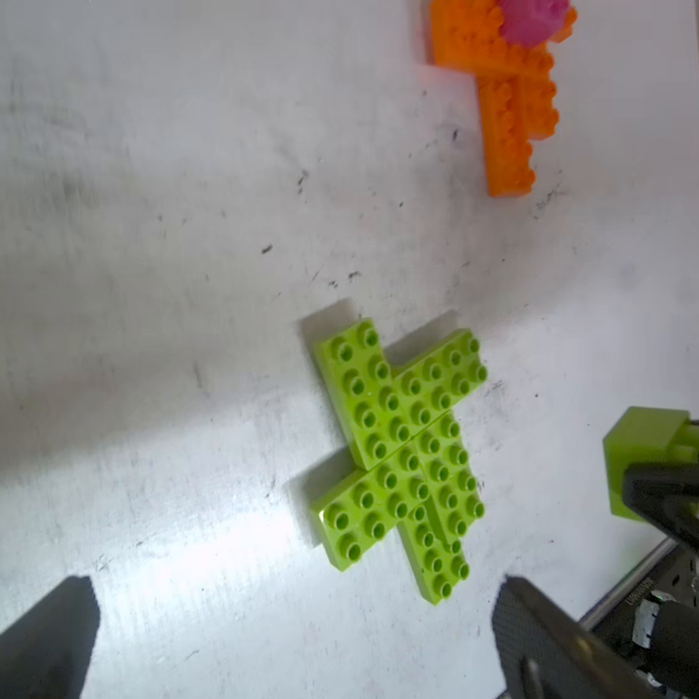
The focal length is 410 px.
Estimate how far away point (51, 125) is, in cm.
15.1
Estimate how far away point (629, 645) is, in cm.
33.0
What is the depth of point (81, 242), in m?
0.155
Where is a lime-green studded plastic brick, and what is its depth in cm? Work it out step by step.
Pixel: (439, 378)
Edges: (424, 354), (456, 402)
Size in pixels = sqrt((456 - 424)**2 + (402 - 354)**2) = 58 px
Physical size ~ 3.3 cm
Depth = focal length * physical size / size in pixels = 410 * 3.3 / 58 = 23.3 cm
